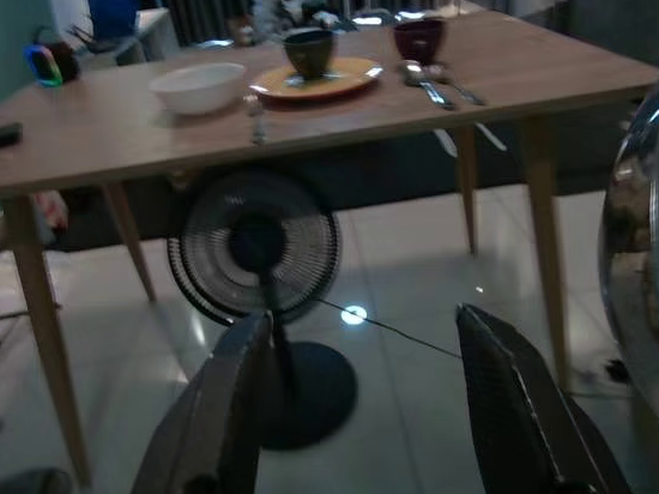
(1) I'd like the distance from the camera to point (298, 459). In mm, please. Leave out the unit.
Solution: 973
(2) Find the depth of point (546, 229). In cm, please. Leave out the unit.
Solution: 82.2
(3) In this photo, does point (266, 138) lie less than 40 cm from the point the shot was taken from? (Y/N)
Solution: N
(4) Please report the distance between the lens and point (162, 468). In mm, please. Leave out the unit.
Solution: 65
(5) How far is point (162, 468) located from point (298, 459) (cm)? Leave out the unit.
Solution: 99.3
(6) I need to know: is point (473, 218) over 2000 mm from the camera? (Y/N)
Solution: N
